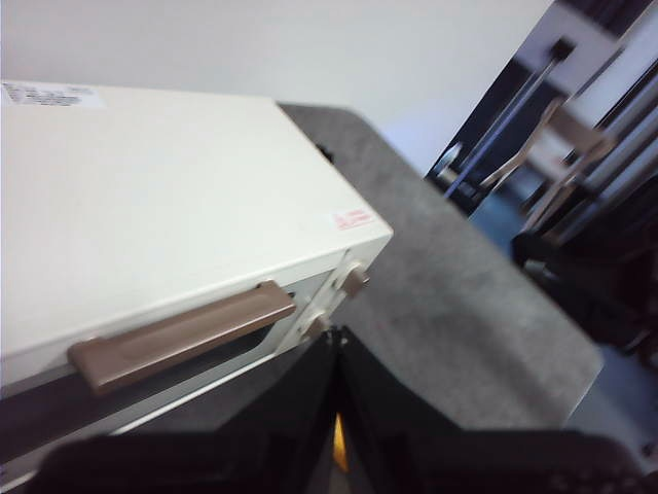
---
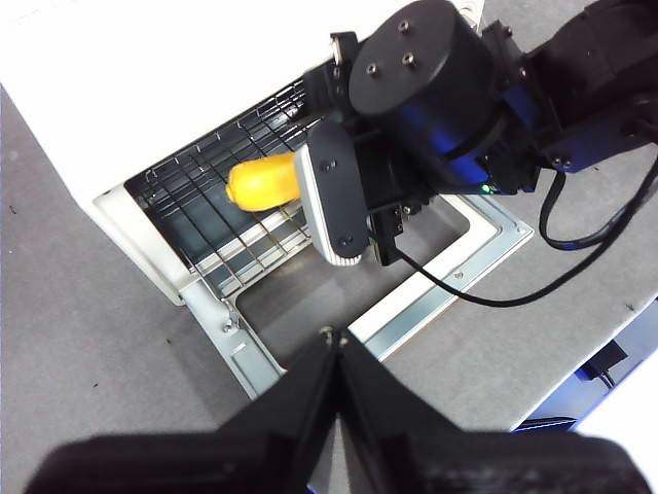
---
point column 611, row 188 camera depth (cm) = 50
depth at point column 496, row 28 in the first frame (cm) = 129
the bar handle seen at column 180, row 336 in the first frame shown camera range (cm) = 26
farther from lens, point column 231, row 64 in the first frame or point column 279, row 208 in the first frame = point column 231, row 64 in the first frame
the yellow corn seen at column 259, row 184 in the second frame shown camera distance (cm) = 35
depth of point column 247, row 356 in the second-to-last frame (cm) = 44
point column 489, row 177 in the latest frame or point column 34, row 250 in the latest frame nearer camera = point column 489, row 177 in the latest frame
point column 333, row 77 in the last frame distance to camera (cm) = 27
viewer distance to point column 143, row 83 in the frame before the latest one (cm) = 74
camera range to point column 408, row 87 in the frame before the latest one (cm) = 124
